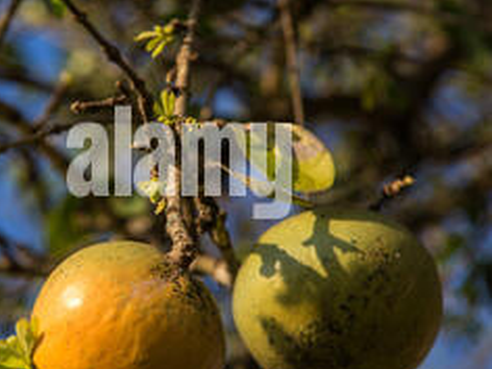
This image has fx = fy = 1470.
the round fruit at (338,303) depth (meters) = 0.563
